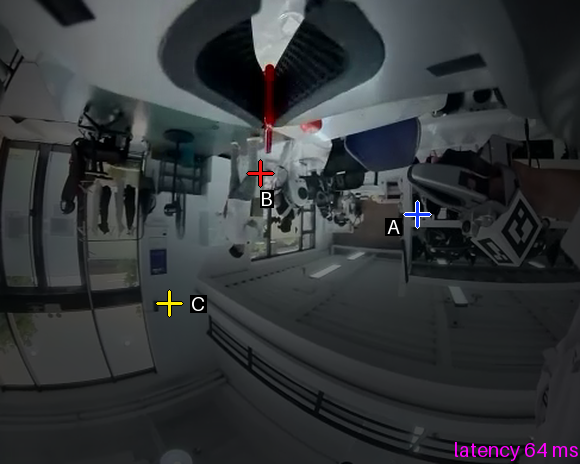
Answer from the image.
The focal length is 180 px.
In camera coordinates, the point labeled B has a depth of 3.54m.
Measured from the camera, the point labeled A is 1.75m away.
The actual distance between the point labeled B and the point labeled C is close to 3.06m.
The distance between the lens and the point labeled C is 2.70m.
